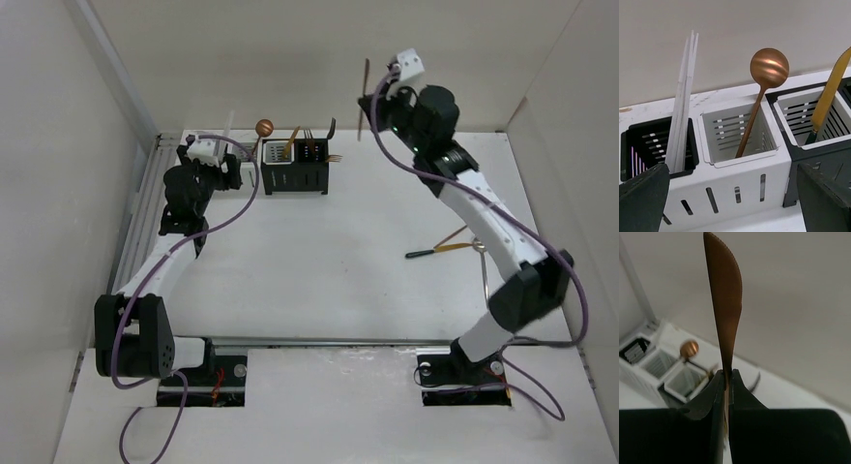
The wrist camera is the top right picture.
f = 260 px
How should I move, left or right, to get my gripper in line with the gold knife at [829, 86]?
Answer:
Right.
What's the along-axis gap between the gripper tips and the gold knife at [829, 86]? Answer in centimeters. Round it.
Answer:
~18cm.
